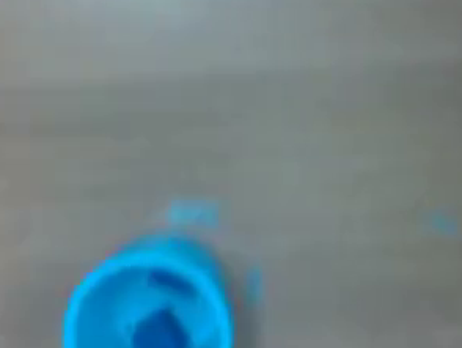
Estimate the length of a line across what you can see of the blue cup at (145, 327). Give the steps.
Physical span: about 10.0 cm
Edges: (63, 327), (233, 327)
Apparent span = 233 - 63 = 170 px
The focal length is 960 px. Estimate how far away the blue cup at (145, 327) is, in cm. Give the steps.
Distance from the camera = focal length * physical span / apparent span = 960 * 10.0 / 170 = 56.5 cm
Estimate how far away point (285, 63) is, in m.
0.598
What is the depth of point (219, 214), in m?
0.621
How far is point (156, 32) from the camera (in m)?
0.598
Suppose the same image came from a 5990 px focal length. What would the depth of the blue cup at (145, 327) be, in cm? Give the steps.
Distance from the camera = focal length * physical span / apparent span = 5990 * 10.0 / 170 = 352.4 cm
